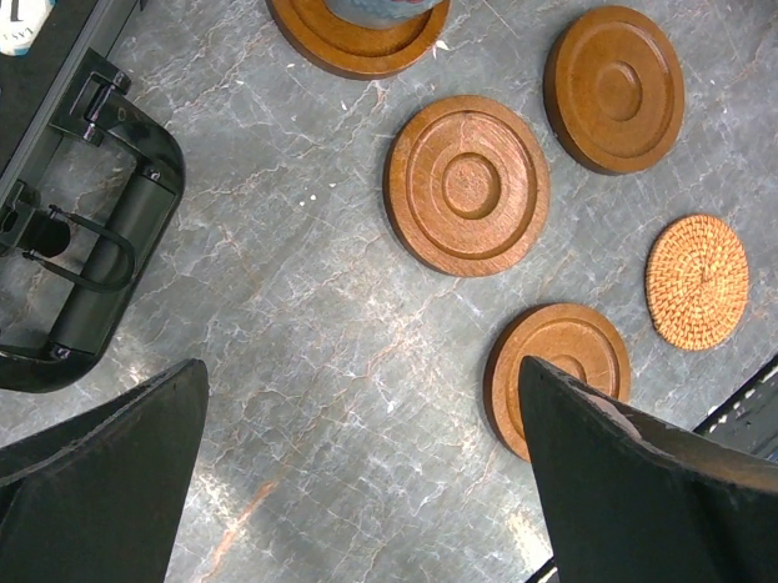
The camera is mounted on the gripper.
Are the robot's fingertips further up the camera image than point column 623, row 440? Yes.
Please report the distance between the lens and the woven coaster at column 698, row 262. 39.3 centimeters.
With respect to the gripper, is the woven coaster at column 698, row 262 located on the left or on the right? Right.
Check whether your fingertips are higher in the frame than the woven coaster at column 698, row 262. No.
